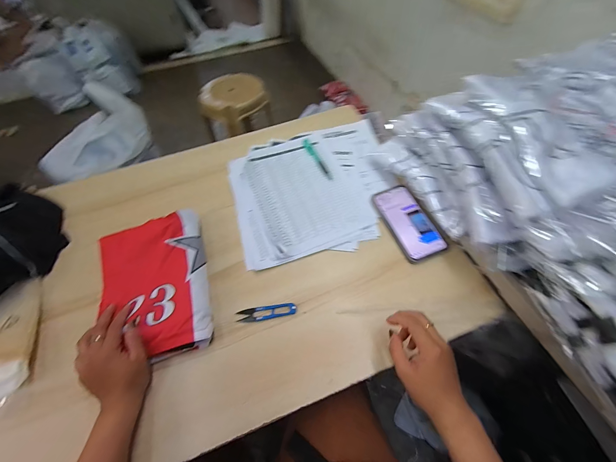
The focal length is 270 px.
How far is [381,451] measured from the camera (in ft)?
1.441

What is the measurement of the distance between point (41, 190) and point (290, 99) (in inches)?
68.89

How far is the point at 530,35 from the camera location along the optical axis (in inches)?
32.15

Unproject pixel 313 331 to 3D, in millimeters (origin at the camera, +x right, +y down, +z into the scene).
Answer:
(9, 168, 458)

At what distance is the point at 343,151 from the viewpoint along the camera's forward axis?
646 millimetres

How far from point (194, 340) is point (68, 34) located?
2484 mm

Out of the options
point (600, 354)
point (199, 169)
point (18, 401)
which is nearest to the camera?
point (600, 354)

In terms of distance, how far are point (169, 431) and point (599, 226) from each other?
2.044 ft

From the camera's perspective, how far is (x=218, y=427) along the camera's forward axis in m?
0.393

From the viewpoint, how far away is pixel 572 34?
2.311 feet

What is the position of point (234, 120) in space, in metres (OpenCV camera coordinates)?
(-0.346, -0.522, 1.293)

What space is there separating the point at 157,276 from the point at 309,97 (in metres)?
1.974

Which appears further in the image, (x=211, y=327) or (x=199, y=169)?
(x=199, y=169)

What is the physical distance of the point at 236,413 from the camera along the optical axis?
1.313 ft

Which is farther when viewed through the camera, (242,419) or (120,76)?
(120,76)

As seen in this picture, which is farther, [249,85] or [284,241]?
[249,85]

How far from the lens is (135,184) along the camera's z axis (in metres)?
0.638

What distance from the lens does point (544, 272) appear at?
0.366 m

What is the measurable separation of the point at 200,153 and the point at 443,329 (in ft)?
2.078

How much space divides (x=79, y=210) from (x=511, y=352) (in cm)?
110.2

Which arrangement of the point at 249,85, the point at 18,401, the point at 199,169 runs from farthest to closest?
1. the point at 249,85
2. the point at 199,169
3. the point at 18,401

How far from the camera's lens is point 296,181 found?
0.607 metres

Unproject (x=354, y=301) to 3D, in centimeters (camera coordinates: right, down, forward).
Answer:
(8.2, 12.4, 48.3)
